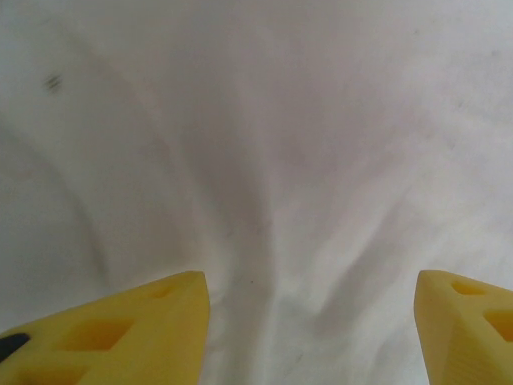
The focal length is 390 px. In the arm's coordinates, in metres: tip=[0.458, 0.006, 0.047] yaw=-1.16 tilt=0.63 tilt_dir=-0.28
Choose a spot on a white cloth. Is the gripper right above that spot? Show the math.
White cloth: at (308, 104)
Going straight down, the gripper lands at: (275, 264)
Offset right in the image ≈ 0.011 m
Offset up in the image ≈ 0.048 m
Image right, in the arm's axes = (cos(yaw), sin(yaw)) = (cos(-1.16), sin(-1.16)) = (0.399, -0.917)
Image up, in the arm's axes = (-sin(yaw), cos(yaw)) = (0.917, 0.399)
Move = offset right × image right + offset up × image up = 0.011 × (0.399, -0.917) + 0.048 × (0.917, 0.399) = (0.048, 0.009) m
New position = tip + move = (0.458, 0.006) + (0.048, 0.009) = (0.506, 0.015) m
Length of the move = √(0.048² + 0.009²) = 0.049 m
Lined up (within 0.02 m)? 0.049 ≥ 0.02, so no
